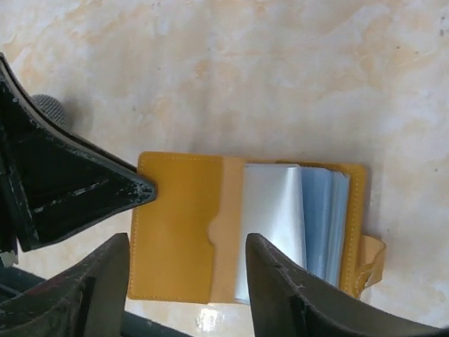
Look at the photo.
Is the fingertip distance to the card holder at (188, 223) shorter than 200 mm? Yes
